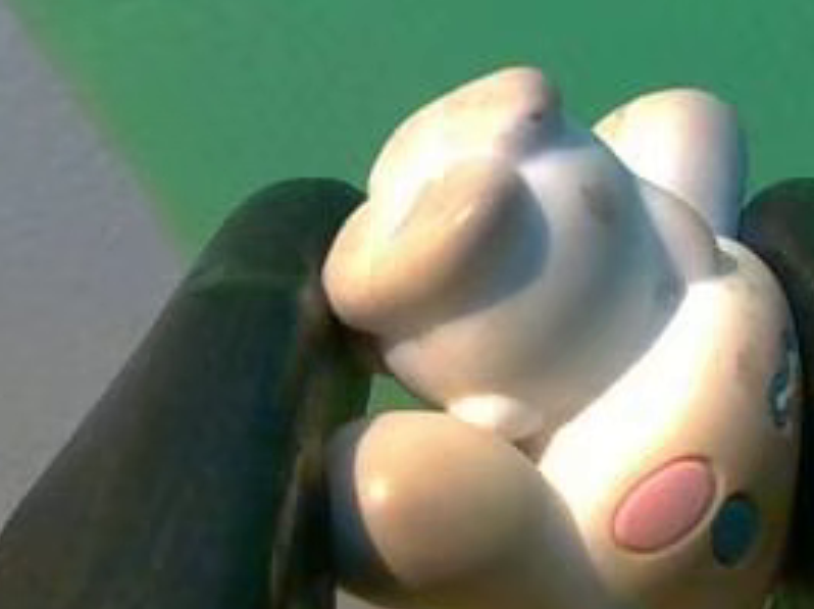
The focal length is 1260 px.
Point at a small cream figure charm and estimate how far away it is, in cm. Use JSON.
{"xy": [543, 267], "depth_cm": 7.5}
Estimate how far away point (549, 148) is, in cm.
7.8
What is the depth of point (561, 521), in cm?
7.3
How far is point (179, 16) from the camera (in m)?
0.144
